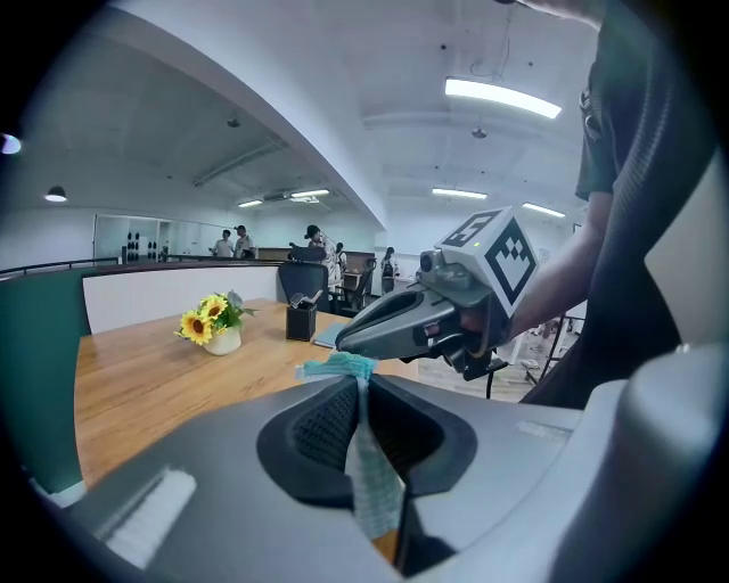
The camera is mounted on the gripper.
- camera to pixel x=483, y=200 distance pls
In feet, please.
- I'd say 13.0 ft.
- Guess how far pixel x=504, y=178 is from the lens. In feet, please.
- Its depth is about 9.1 ft.
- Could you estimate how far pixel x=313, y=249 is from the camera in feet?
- That's 4.7 ft.
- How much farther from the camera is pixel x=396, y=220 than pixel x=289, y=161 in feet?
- It's 4.9 ft deeper.
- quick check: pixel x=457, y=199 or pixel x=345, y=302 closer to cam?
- Going with pixel x=345, y=302.
